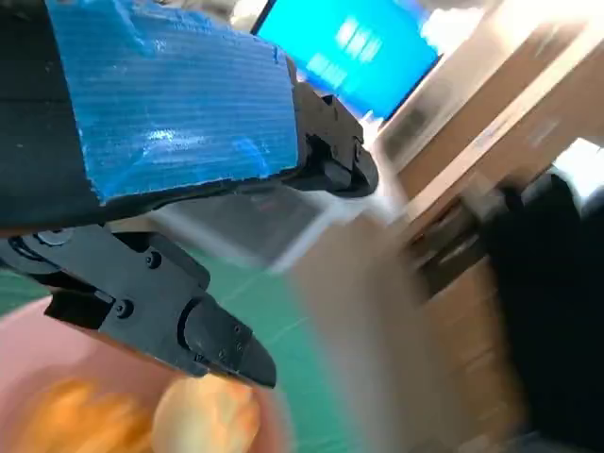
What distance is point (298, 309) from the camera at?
About 562 mm from the camera.
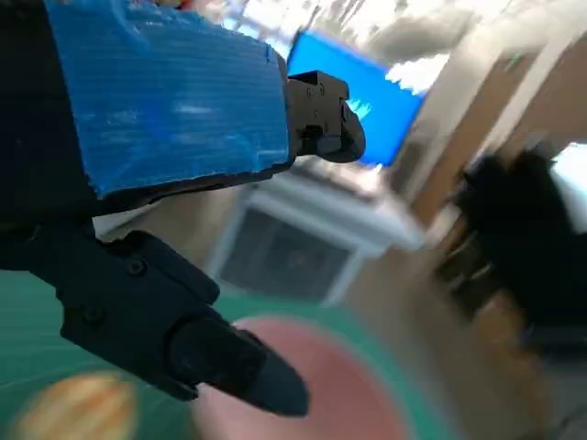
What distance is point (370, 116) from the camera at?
About 1362 mm from the camera.
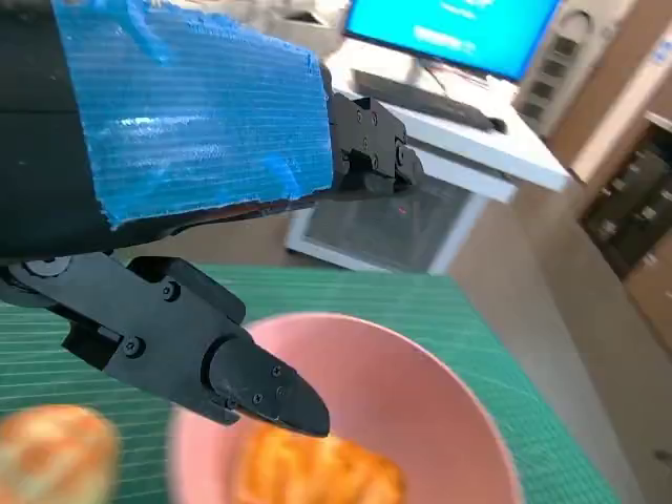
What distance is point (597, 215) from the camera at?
About 2822 mm from the camera.
